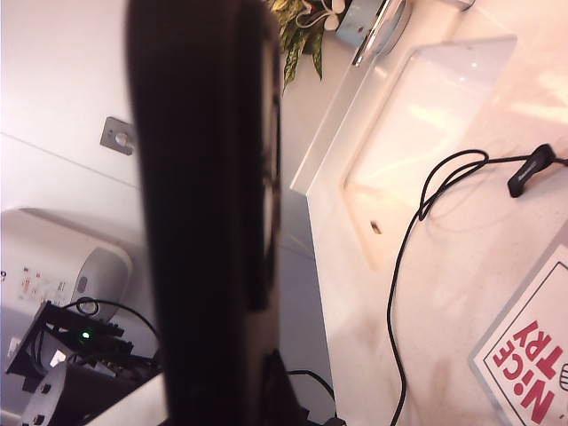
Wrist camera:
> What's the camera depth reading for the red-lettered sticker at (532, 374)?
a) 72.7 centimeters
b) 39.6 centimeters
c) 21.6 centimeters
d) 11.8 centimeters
c)
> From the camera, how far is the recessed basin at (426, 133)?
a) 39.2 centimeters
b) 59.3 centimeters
b)
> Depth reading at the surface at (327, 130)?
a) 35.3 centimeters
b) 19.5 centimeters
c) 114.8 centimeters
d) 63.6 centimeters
c)
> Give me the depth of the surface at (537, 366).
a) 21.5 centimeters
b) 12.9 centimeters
a)
